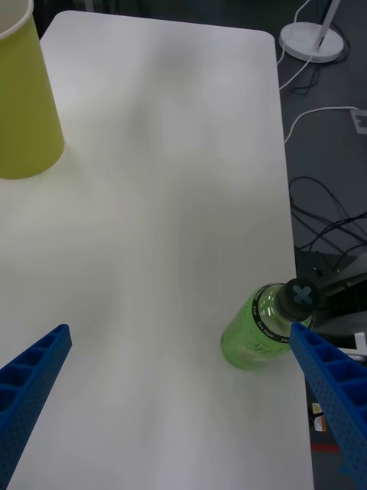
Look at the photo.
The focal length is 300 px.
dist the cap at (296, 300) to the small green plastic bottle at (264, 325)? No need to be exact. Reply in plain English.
The cap at (296, 300) and the small green plastic bottle at (264, 325) sit about 5 cm from each other.
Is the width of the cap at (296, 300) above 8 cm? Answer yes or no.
no
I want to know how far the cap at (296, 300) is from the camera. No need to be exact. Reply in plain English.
The depth of the cap at (296, 300) is 23 cm.
